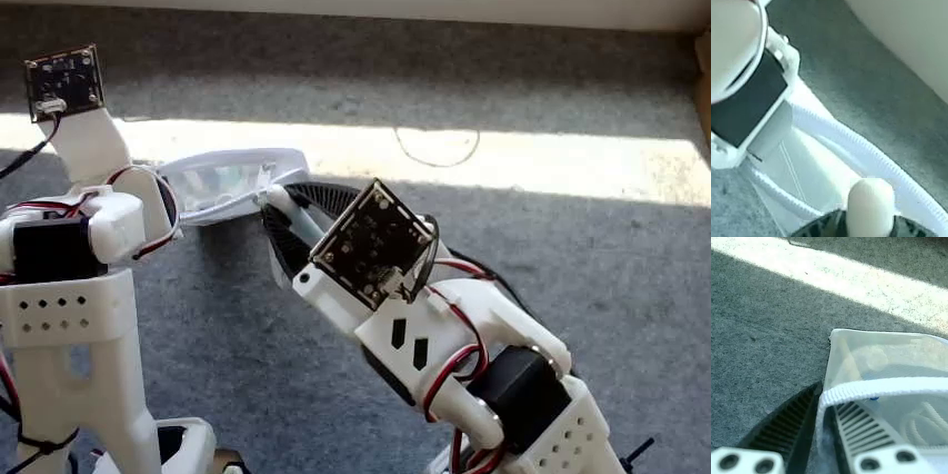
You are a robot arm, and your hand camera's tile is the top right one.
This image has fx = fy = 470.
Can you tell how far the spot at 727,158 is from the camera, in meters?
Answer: 0.179m
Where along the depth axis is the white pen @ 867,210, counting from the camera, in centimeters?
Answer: 12.0cm
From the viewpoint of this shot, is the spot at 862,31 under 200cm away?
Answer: yes
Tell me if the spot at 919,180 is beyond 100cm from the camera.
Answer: no
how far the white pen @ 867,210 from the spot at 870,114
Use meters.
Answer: 0.446m
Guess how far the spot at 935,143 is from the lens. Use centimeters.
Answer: 55.1cm
